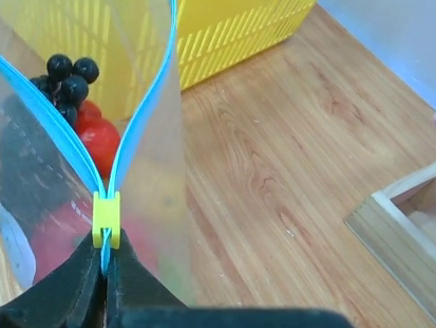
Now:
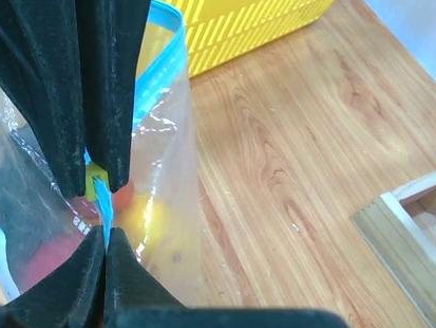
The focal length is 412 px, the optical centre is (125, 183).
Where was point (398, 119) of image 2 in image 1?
[379, 124]
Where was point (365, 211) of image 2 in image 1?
[358, 212]
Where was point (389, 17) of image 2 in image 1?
[358, 31]
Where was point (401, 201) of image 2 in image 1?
[392, 199]
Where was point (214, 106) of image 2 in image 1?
[199, 120]
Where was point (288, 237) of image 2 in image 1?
[284, 244]
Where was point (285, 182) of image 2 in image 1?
[276, 190]
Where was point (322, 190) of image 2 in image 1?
[313, 196]
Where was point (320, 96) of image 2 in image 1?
[301, 107]
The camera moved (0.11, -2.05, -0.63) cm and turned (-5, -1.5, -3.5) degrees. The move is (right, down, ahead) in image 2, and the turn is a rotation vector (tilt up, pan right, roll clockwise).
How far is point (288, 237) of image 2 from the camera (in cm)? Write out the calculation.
In image 1: (284, 244)
Lens distortion: small
With the camera's turn undone = (284, 244) rotated by (5, 1.5, 3.5) degrees = (292, 218)
Disparity in y = 218 - 237 = -19 px
Pixels from centre = 218 - 183 = 35 px
Depth = (focal length * move down - pixels from centre * move ahead) / disparity = (412 * (-2.05) - 35 * (-0.63)) / (-19) = (-844.6 - (-22.05)) / (-19) = -822.55 / (-19) = 43.3 cm
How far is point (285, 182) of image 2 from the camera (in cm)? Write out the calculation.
In image 1: (276, 190)
Lens distortion: small
With the camera's turn undone = (276, 190) rotated by (5, 1.5, 3.5) degrees = (289, 164)
Disparity in y = 164 - 182 = -18 px
Pixels from centre = 164 - 183 = -19 px
Depth = (focal length * move down - pixels from centre * move ahead) / disparity = (412 * (-2.05) - (-19) * (-0.63)) / (-18) = (-844.6 - 11.97) / (-18) = -856.57 / (-18) = 47.6 cm
